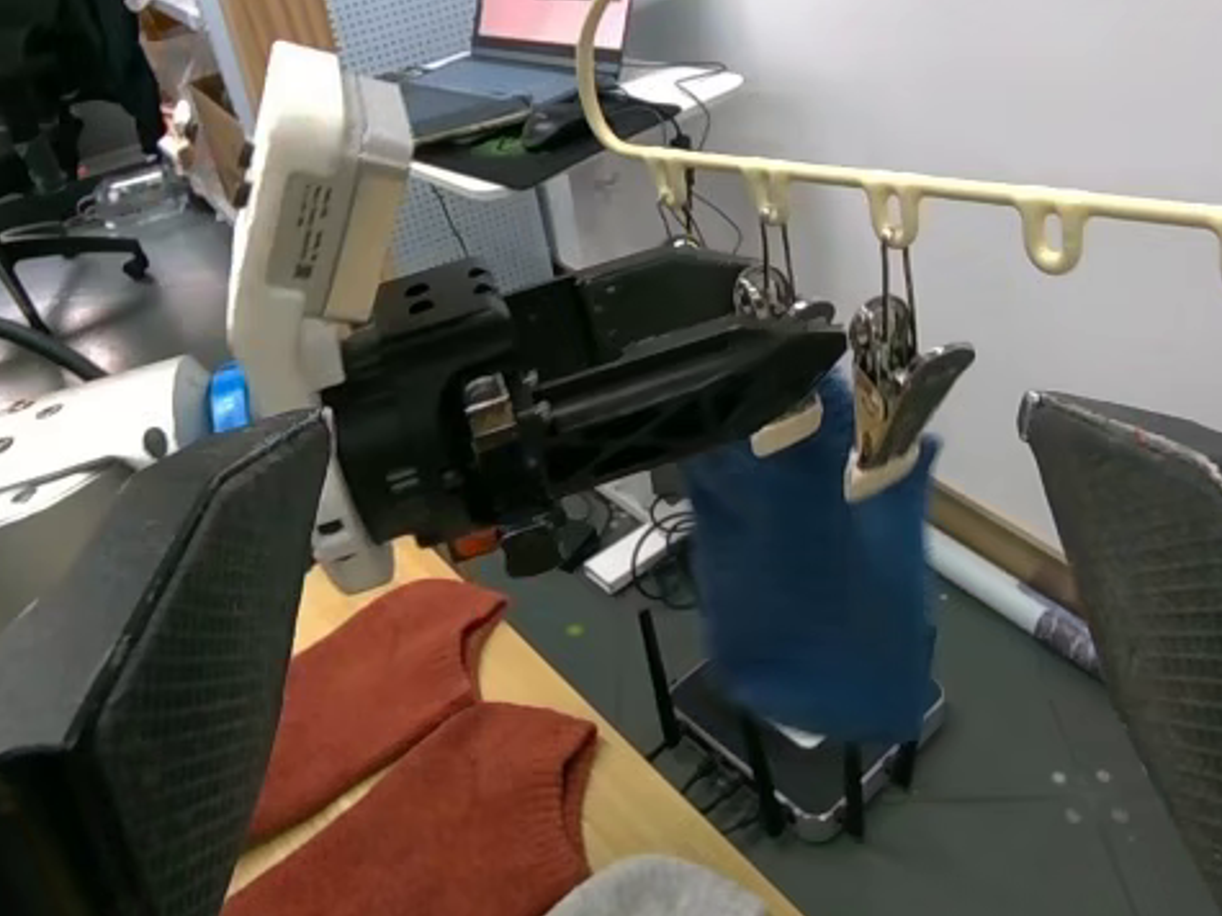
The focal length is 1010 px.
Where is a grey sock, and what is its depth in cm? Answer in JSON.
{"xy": [641, 901], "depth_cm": 34.7}
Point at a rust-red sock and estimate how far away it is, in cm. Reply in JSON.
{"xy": [384, 677], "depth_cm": 44.5}
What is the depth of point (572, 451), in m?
0.218
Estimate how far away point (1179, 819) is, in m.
0.079
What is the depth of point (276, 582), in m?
0.087
